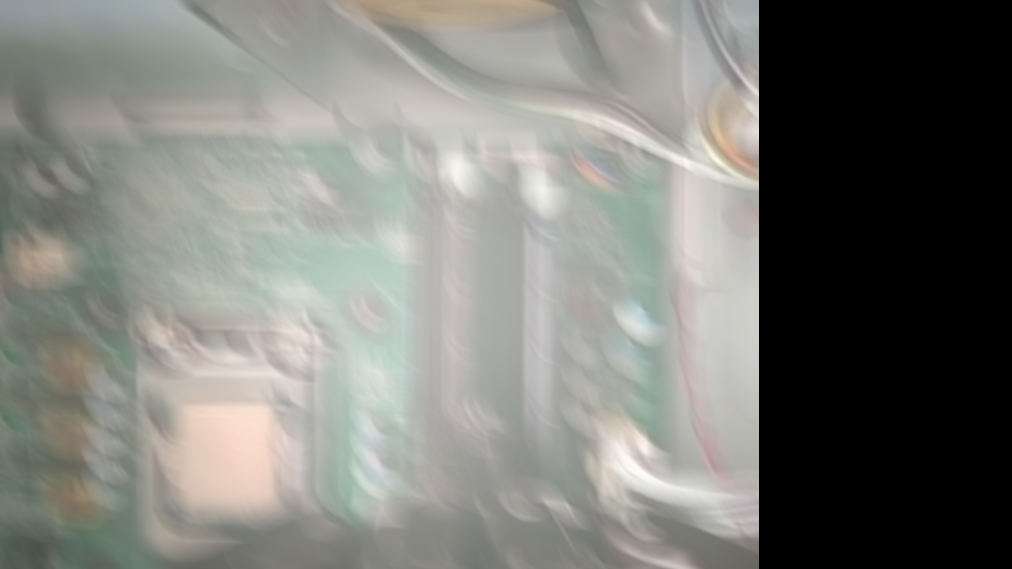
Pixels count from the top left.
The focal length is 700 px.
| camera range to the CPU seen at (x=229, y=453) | 7.4 inches |
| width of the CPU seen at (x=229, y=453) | 1.2 inches |
